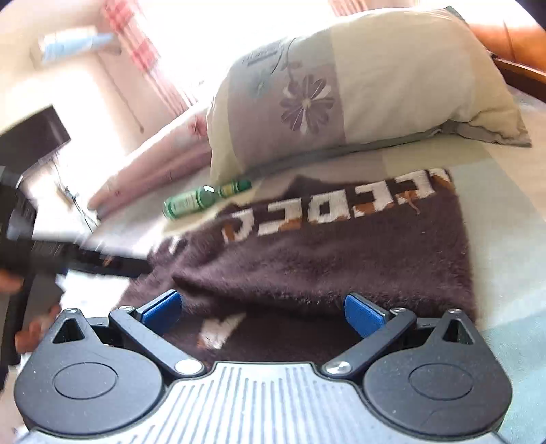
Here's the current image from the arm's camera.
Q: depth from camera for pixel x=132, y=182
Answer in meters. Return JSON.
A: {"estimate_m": 0.968}
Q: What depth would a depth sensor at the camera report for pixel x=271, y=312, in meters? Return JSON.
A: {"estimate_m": 0.212}
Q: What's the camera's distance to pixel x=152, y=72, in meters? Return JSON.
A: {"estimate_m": 2.035}
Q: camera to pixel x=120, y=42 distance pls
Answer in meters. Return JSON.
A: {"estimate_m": 1.810}
